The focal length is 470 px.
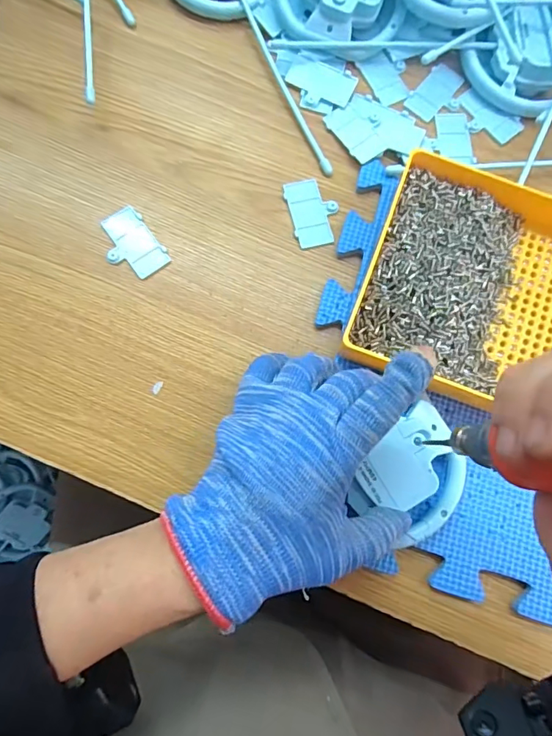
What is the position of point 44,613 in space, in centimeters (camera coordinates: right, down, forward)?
(-10.2, 10.8, 20.6)

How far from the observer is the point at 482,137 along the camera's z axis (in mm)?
372

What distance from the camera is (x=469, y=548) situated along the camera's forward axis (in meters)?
0.29

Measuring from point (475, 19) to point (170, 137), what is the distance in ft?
0.81

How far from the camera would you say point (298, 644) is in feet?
1.04

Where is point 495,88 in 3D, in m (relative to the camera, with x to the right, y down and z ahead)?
(0.174, -0.222, 0.371)

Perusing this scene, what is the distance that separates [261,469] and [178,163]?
247 mm

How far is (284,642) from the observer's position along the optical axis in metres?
0.31

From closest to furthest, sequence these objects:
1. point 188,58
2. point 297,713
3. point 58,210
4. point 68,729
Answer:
point 68,729 → point 297,713 → point 58,210 → point 188,58

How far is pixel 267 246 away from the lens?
341 millimetres

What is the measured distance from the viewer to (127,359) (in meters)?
0.32

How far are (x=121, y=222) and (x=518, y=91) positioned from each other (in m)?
0.33

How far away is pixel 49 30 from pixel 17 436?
1.097 ft

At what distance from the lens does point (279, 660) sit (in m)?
0.30

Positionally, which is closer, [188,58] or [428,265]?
[428,265]

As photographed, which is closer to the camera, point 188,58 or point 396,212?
point 396,212

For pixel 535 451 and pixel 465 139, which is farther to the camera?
pixel 465 139

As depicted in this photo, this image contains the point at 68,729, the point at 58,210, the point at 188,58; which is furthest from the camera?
the point at 188,58

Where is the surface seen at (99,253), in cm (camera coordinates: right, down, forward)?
(-12.6, -8.2, 33.3)

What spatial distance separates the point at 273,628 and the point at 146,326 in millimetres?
226

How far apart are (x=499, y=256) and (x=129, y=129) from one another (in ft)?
0.94

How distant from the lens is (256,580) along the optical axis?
0.715 feet

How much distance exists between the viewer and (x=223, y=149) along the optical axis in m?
0.36
